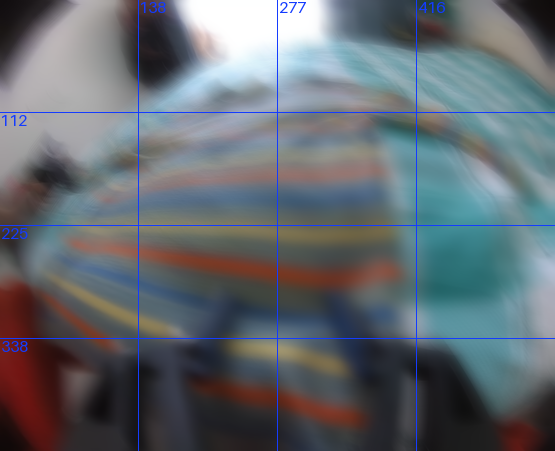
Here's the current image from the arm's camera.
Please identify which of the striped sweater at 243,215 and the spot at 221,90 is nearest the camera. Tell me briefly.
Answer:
The striped sweater at 243,215 is in front.
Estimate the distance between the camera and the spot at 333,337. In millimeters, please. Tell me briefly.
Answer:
It's about 97mm away.
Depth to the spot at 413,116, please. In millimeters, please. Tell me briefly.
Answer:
202mm, roughly.
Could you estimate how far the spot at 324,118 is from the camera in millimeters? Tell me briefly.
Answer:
Close to 214mm.
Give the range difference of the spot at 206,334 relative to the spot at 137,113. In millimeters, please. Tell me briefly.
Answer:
Looks like -480mm.
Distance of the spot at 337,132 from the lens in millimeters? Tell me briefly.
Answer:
The camera is 192mm from the spot at 337,132.
